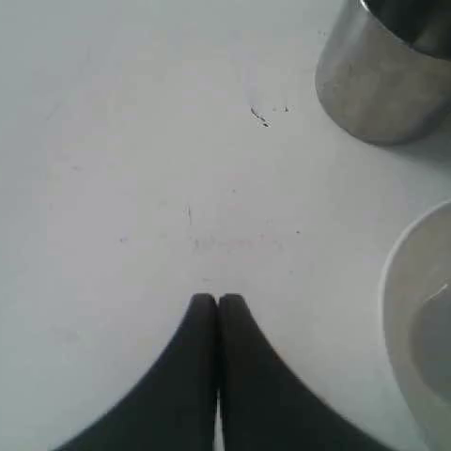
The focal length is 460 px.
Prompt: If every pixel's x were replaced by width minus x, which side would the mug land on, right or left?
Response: Left.

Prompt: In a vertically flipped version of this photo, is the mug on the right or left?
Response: Right.

